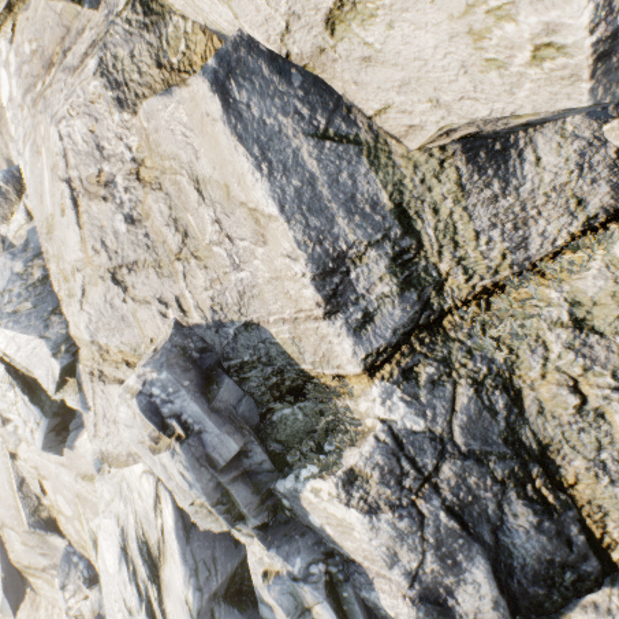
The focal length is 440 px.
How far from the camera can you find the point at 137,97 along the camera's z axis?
304 inches

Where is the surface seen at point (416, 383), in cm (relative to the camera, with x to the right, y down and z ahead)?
(160, 111, 711)

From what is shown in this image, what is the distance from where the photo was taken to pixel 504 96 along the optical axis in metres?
4.51

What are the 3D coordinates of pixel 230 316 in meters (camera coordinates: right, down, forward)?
(-1.56, 0.11, 8.33)

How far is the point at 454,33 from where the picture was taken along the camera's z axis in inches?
171

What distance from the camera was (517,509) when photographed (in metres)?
7.45

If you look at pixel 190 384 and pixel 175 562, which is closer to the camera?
pixel 190 384

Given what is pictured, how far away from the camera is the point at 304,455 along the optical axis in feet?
27.6

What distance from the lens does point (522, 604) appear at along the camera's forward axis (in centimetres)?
788

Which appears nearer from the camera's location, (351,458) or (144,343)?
(351,458)

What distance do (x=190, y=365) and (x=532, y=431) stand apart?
19.0 ft

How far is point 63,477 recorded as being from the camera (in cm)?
1352

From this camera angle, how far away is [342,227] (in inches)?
259

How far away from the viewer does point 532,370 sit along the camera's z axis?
688cm

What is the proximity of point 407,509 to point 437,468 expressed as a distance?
89cm

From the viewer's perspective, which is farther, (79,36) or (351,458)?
(79,36)

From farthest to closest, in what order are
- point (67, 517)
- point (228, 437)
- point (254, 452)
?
point (67, 517)
point (254, 452)
point (228, 437)

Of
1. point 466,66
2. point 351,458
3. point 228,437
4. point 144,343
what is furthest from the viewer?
point 144,343

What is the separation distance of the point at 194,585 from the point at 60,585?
8.40m

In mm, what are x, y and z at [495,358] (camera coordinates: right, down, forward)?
(2696, 694, 6913)

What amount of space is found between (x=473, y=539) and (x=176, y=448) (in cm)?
504

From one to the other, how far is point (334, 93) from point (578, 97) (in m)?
3.22

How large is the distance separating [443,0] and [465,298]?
4.05 m
